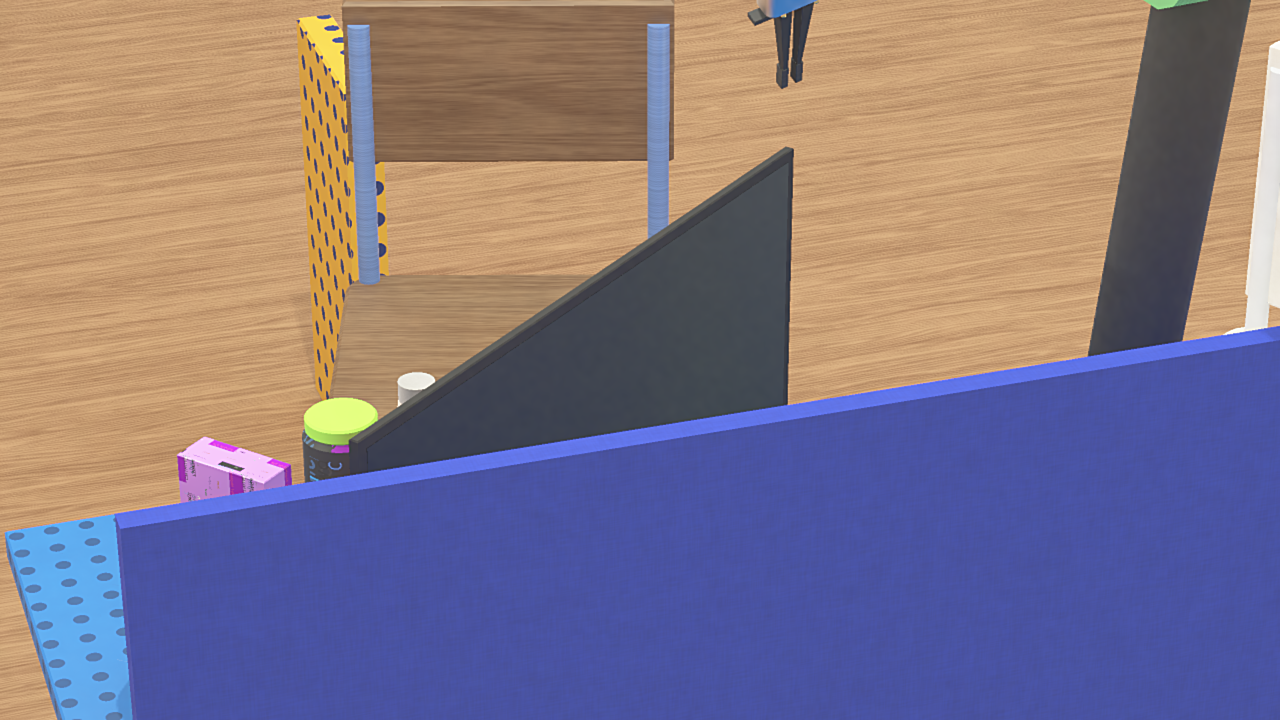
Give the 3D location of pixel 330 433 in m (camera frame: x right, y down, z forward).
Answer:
(-0.282, 0.067, 2.933)

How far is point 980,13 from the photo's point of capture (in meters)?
6.324

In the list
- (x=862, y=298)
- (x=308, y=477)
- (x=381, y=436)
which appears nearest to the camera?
(x=381, y=436)

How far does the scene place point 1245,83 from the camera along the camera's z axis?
601.0 cm

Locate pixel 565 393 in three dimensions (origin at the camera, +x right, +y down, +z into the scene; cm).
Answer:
(-5.5, 2.5, 237.0)

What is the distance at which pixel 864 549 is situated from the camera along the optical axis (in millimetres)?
2247

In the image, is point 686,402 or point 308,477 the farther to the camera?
point 308,477

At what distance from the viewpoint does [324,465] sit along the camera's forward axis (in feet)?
9.670

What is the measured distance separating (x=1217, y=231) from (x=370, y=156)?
1.853 meters

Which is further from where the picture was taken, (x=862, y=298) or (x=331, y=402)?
(x=862, y=298)

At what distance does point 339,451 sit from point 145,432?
6.360 feet

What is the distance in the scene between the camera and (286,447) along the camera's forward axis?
4779mm

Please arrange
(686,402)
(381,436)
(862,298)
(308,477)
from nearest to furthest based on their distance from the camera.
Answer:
1. (381,436)
2. (686,402)
3. (308,477)
4. (862,298)

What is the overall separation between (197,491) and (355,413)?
0.240 meters

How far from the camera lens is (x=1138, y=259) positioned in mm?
2431

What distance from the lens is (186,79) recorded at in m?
6.028

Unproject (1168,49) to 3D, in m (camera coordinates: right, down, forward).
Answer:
(0.383, -0.225, 2.330)

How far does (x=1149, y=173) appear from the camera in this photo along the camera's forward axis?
94.05 inches

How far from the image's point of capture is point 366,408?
116.99 inches

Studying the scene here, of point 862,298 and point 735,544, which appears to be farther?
point 862,298

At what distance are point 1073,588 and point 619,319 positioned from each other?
392mm

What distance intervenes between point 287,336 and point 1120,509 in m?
2.939

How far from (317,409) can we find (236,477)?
248 mm
